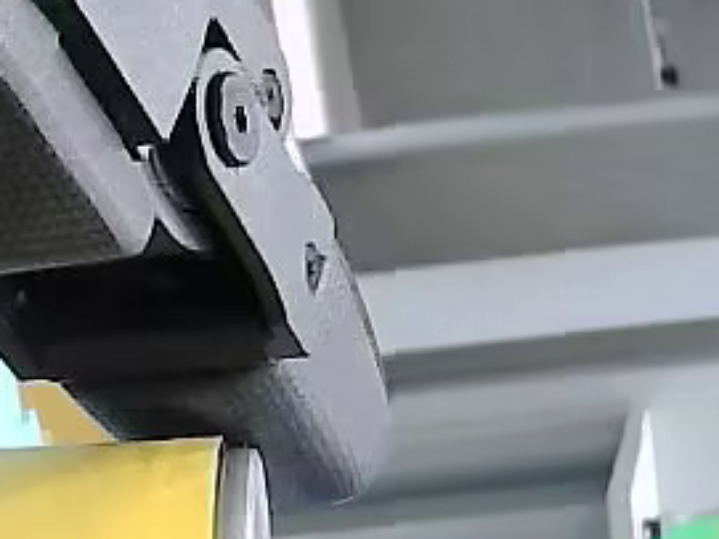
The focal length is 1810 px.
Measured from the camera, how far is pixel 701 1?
2421mm

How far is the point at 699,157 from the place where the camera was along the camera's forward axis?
2.462 metres

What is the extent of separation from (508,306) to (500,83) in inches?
12.42

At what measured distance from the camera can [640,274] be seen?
2503 millimetres

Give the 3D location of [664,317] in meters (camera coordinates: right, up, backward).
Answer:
(0.436, -0.059, -2.497)

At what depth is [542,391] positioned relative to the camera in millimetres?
2325

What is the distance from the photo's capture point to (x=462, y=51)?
2.489 metres

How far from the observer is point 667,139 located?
2464mm

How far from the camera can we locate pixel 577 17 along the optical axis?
8.052 ft

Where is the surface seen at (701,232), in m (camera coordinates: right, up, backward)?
(0.490, 0.062, -2.484)

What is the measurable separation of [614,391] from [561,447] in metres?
0.101

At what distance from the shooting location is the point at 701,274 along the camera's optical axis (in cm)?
249.0

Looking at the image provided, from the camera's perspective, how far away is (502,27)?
2476 mm

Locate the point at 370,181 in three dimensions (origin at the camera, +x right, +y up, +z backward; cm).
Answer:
(1.7, 12.4, -254.4)
